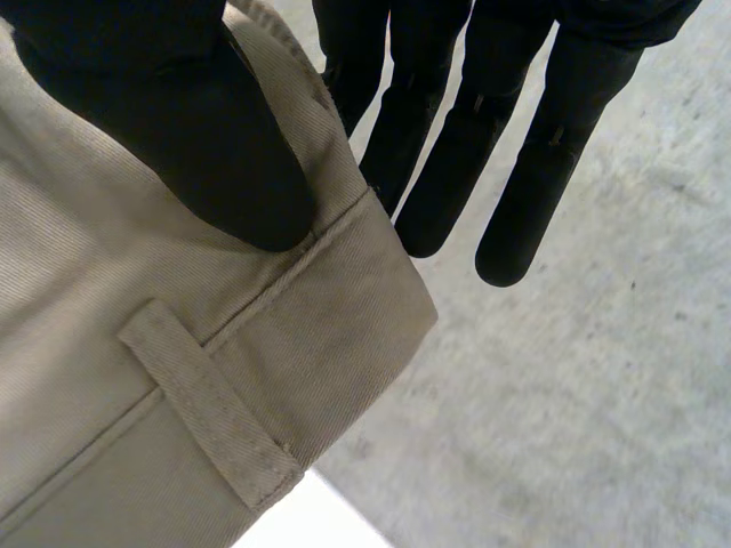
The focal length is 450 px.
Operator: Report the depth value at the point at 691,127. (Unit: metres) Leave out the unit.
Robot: 0.505
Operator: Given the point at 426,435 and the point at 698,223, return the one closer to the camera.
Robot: point at 698,223
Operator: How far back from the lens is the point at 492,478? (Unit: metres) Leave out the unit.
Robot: 0.556
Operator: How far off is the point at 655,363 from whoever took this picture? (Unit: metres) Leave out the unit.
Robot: 0.505
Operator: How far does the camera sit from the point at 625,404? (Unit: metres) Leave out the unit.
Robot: 0.513
